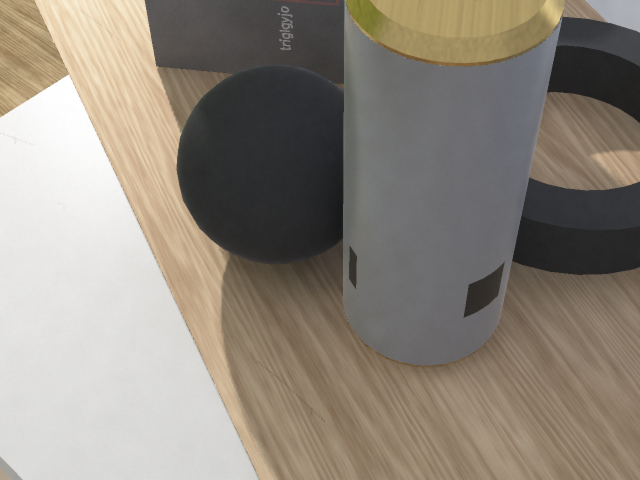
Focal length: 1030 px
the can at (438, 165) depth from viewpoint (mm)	259
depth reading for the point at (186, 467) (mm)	315
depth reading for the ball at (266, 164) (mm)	314
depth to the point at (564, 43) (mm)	401
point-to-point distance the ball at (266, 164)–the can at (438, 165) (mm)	72
